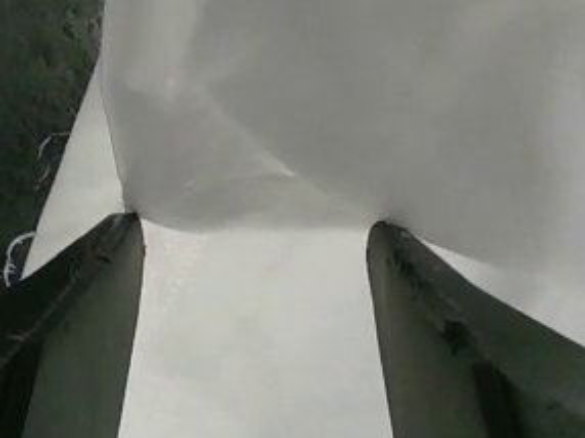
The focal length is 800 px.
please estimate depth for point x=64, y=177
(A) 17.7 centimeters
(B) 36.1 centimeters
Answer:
A
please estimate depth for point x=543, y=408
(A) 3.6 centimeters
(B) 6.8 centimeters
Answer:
B
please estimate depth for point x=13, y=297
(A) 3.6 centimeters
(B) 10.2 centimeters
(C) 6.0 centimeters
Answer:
B
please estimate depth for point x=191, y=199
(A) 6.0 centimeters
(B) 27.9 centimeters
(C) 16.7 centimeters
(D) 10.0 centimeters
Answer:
C
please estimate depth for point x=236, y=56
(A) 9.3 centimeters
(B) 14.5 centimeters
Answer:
B
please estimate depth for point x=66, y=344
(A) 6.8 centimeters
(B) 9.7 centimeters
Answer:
B
